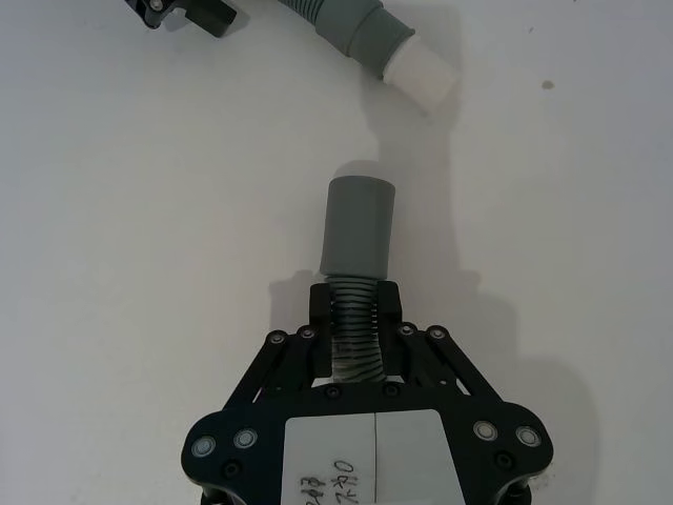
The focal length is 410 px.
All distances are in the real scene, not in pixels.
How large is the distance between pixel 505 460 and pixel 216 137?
0.15 m

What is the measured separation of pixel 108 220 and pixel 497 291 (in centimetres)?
16.2

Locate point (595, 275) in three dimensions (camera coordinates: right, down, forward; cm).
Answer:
(10.0, 0.9, 15.9)

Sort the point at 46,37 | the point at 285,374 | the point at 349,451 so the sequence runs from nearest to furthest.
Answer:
the point at 349,451 → the point at 285,374 → the point at 46,37

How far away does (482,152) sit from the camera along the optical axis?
0.543ft

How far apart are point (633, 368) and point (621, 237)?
50mm

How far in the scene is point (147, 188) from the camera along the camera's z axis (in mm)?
173

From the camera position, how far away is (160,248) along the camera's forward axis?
0.17 metres

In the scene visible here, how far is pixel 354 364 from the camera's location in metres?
0.16

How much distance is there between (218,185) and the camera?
0.563 feet

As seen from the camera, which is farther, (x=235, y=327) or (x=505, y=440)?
(x=235, y=327)

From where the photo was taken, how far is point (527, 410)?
0.11m

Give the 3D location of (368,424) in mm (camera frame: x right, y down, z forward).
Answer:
(8, 43, 103)

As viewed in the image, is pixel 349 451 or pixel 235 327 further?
pixel 235 327

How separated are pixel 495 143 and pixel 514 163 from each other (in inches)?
0.43

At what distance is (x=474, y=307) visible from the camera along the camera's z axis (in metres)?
0.16

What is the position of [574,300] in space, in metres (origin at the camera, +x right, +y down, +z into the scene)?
(0.091, 0.019, 0.158)

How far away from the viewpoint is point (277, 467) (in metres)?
0.09

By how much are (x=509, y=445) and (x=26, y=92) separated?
0.23 metres

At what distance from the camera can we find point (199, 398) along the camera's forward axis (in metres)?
0.17

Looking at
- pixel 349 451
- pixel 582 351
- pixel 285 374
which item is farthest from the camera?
pixel 582 351

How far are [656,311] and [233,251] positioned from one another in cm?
16.7
